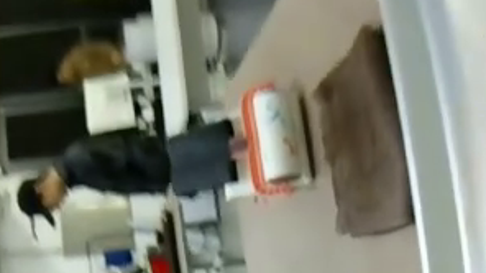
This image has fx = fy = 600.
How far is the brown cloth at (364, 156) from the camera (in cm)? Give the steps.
Physical size: about 16.6 cm
Opposite edges: (347, 54), (378, 232)
Size in pixels = sqrt((378 - 347)^2 + (232 - 54)^2) = 181 px
Distance = focal length * physical size / size in pixels = 600 * 16.6 / 181 = 55.0 cm
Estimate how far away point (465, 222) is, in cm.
38.3
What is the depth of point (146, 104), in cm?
534.2
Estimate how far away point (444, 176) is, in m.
0.394
